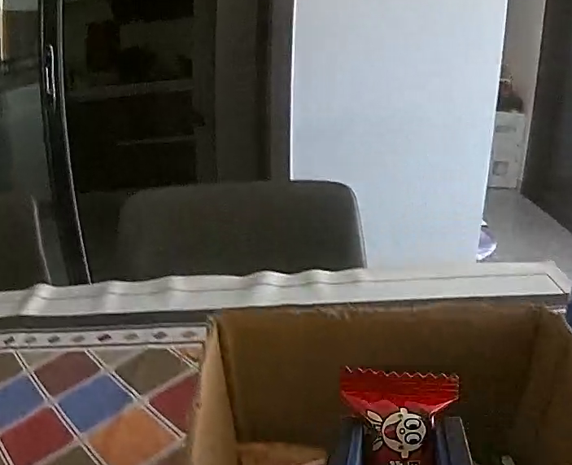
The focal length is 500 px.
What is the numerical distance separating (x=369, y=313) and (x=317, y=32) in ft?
3.717

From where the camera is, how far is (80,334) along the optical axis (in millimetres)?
585

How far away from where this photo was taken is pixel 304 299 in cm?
63.6

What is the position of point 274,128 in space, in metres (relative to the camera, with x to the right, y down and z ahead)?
(-0.038, -0.289, 1.378)

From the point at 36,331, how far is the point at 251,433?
1.274 ft

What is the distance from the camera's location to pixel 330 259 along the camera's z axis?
0.732 m

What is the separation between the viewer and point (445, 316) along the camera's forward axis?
1.025 feet

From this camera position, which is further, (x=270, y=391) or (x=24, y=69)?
(x=24, y=69)

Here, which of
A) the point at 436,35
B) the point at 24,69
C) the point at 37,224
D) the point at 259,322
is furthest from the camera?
the point at 24,69

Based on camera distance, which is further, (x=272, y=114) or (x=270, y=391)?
(x=272, y=114)

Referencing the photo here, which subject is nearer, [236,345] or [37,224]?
[236,345]

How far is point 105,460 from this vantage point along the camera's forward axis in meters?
0.390

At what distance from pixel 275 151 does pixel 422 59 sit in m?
0.483

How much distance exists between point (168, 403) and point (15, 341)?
0.269m

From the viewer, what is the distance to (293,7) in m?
1.250

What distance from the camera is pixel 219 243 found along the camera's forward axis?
0.731 metres

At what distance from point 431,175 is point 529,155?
2.348 metres

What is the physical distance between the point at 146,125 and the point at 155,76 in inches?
14.34

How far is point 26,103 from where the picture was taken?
4.790 feet

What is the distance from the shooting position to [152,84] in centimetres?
319.5

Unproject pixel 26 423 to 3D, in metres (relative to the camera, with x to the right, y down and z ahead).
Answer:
(-0.275, 0.176, 0.436)

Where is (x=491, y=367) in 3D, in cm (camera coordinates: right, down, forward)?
(14.5, 9.6, 32.6)

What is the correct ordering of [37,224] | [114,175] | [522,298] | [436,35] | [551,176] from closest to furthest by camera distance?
[522,298], [37,224], [436,35], [551,176], [114,175]
